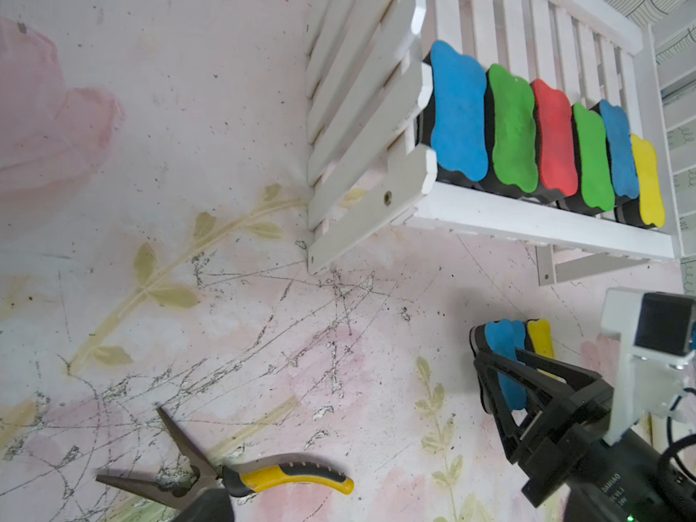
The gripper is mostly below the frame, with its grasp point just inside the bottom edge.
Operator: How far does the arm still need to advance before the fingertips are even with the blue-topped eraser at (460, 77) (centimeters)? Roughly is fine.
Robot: 16
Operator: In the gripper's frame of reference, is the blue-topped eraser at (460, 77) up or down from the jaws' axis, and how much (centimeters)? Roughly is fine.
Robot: up 11
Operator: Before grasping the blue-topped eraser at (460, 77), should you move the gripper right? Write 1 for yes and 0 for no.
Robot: 1
